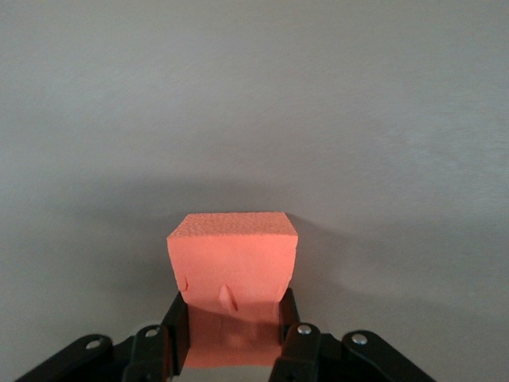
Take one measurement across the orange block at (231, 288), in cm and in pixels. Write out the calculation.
Real size ≈ 4.8 cm
Edge pixels: (179, 290), (287, 287)
Size in the image = sqrt((287 - 179)^2 + (290 - 287)^2) = 108 px
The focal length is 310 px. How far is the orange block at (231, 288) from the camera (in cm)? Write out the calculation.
Distance from the camera = focal length * real size / size in the image = 310 * 4.8 / 108 = 13.8 cm
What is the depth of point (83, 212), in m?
0.194
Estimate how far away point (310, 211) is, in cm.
17.4
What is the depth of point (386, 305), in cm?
17.0
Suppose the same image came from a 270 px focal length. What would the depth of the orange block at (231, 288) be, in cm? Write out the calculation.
Distance from the camera = focal length * real size / size in the image = 270 * 4.8 / 108 = 12.0 cm
